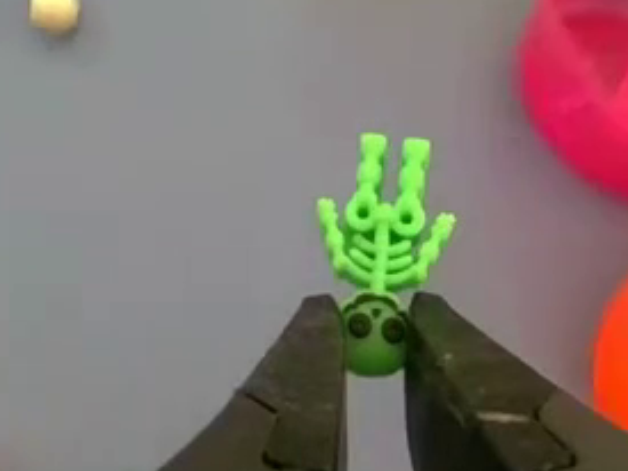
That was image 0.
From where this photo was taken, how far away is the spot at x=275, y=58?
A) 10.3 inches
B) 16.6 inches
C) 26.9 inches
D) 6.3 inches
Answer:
A
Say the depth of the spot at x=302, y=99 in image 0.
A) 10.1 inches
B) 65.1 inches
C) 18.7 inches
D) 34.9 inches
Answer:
A
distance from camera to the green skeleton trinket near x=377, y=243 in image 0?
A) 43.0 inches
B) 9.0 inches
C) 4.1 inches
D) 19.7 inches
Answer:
C
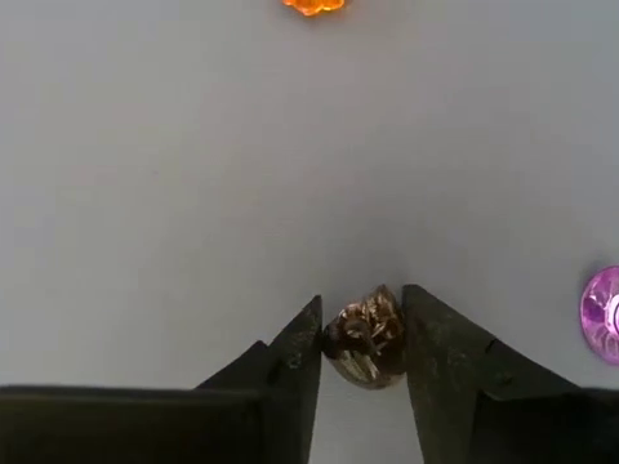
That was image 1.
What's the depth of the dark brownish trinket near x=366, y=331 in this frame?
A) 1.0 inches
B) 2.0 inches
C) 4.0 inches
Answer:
C
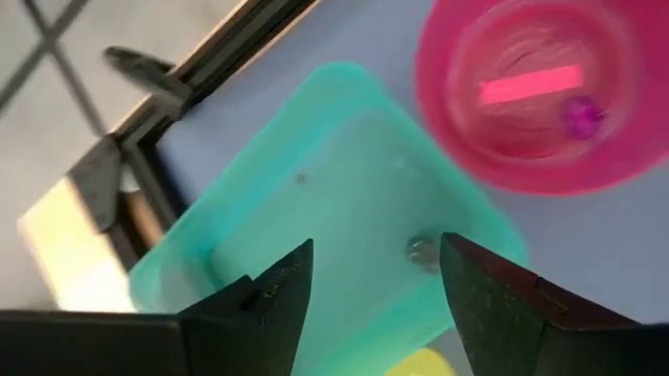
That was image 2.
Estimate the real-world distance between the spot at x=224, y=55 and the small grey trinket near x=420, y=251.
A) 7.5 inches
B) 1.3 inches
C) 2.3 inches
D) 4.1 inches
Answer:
A
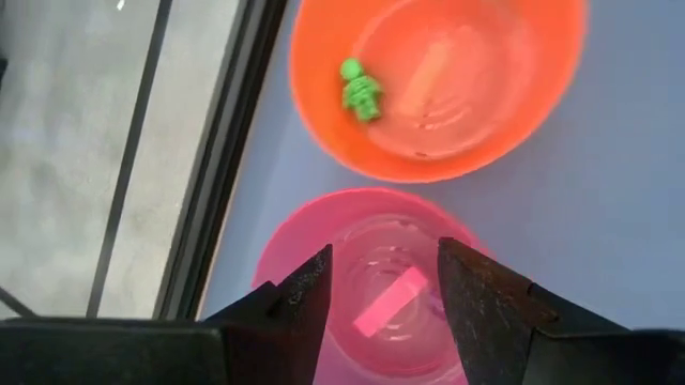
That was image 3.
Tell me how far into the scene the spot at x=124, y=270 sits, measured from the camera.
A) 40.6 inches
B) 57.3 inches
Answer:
B
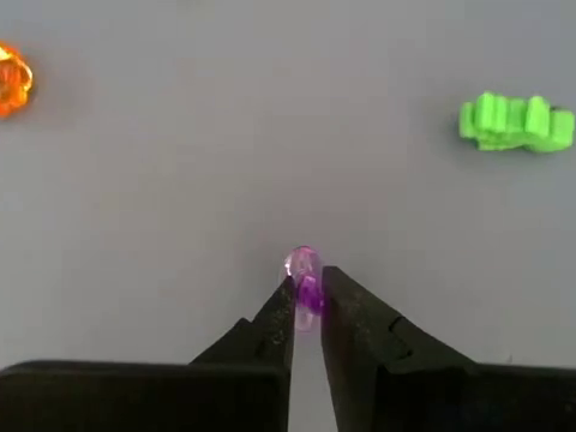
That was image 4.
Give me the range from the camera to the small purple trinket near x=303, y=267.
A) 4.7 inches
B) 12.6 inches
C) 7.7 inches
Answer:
A
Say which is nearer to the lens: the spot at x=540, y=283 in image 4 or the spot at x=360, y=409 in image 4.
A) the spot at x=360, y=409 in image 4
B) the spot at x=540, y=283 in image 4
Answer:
A
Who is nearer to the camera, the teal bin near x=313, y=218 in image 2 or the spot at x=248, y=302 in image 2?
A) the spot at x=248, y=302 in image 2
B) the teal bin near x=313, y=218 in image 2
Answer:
A
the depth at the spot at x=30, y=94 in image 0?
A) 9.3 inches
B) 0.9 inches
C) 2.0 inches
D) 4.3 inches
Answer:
A
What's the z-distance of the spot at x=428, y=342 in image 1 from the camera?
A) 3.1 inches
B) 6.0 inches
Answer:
A
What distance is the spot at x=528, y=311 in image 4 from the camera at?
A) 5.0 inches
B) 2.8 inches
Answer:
A
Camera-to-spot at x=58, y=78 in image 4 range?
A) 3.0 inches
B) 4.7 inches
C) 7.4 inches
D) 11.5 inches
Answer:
B
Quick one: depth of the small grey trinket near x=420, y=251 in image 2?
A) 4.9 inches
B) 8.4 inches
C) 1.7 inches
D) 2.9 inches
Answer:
B
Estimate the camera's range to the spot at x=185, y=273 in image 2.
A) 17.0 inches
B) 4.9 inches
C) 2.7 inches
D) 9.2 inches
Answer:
D
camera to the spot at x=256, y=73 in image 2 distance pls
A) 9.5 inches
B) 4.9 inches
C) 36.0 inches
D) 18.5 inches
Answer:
A
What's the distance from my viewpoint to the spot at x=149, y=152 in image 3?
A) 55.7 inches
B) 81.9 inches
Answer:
A
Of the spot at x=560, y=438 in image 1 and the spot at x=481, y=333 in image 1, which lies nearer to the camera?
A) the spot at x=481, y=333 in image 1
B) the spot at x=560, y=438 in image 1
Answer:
B
